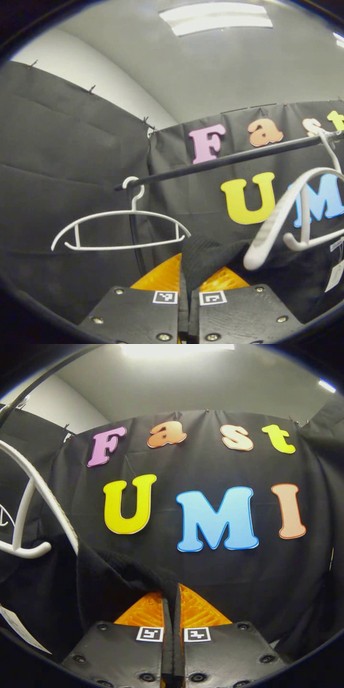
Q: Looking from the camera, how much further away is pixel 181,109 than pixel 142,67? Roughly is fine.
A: About 92 cm
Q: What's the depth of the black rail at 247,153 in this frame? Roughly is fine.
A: About 25 cm
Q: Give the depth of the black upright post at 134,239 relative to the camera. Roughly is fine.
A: About 36 cm
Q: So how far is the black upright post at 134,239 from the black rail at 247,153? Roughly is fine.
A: About 35 cm
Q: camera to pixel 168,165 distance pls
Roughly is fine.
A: About 116 cm
